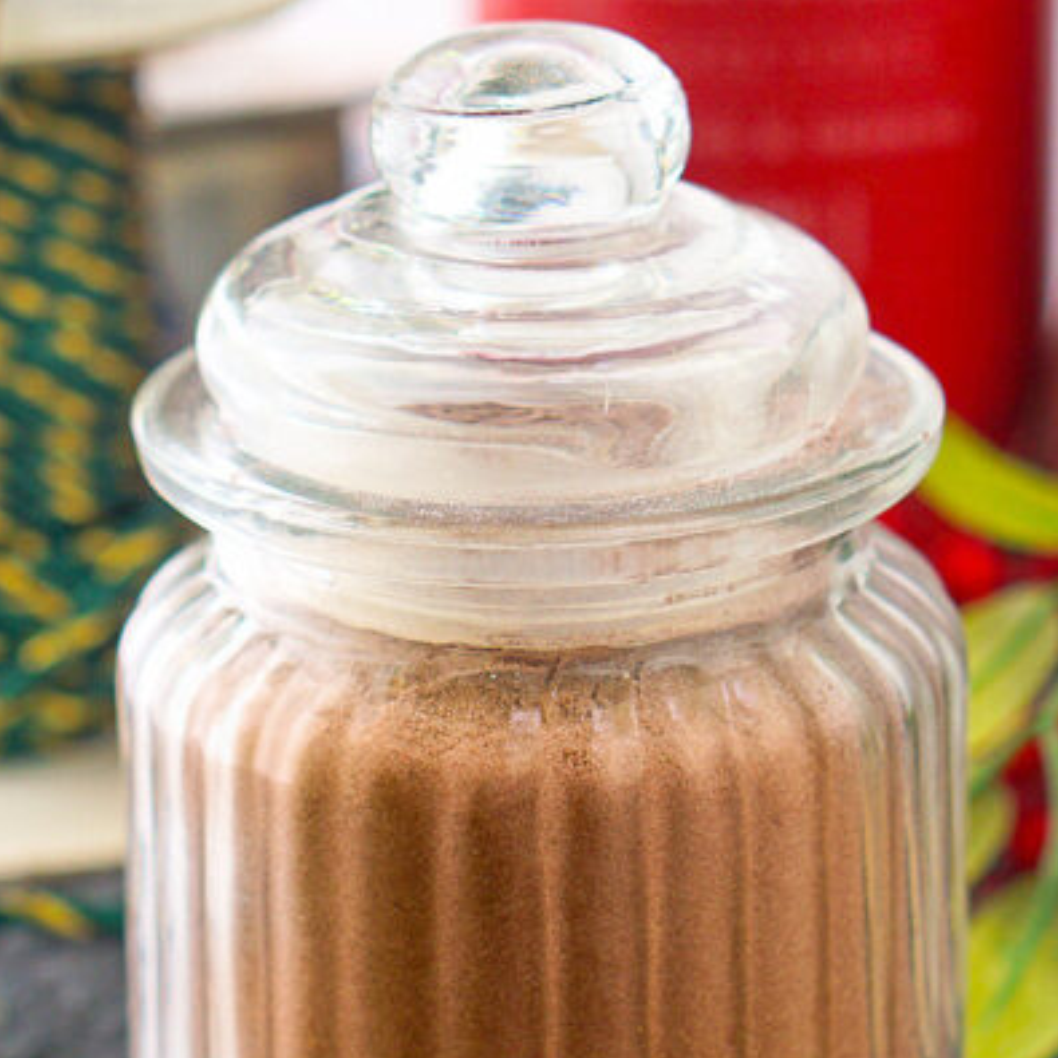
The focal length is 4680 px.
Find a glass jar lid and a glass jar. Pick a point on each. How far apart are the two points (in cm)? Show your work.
Glass jar lid: at (537, 322), depth ≈ 39.9 cm
Glass jar: at (547, 794), depth ≈ 39.7 cm
Offset across the image ≈ 4.0 cm
Depth offset = 39.9 − 39.7 = 0.2 cm
Straight-line distance = √(offset across the image² + depth offset²) = √(4.0² + 0.2²) = 4.0 cm
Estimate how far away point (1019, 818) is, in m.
0.508
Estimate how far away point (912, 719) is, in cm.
41.9
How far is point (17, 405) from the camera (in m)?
0.522
